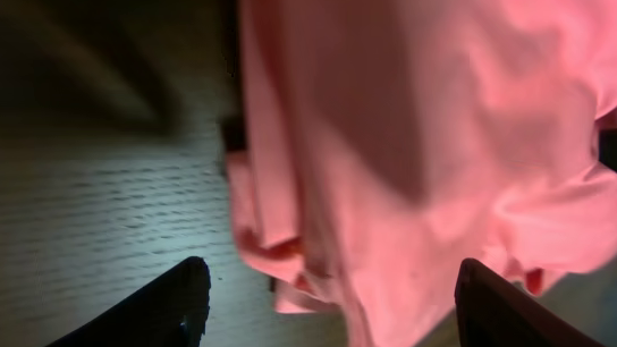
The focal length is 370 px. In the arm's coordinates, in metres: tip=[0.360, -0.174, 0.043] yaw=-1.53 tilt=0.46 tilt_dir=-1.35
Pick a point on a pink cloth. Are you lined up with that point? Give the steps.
Pink cloth: at (446, 57)
Going straight down, the gripper lands at: (308, 254)
Error right in the picture ≈ 0.041 m
Error up in the picture ≈ 0.052 m
Picture right, in the arm's axes = (cos(yaw), sin(yaw)) = (cos(-1.53), sin(-1.53)) = (0.041, -0.999)
Picture up, in the arm's axes = (-sin(yaw), cos(yaw)) = (0.999, 0.041)
Move = error right × picture right + error up × picture up = 0.041 × (0.041, -0.999) + 0.052 × (0.999, 0.041) = (0.054, -0.039) m
New position = tip + move = (0.360, -0.174) + (0.054, -0.039) = (0.414, -0.213) m
Length of the move = √(0.054² + (-0.039)²) = 0.067 m
Lined up (within 0.02 m)? 0.067 ≥ 0.02, so no
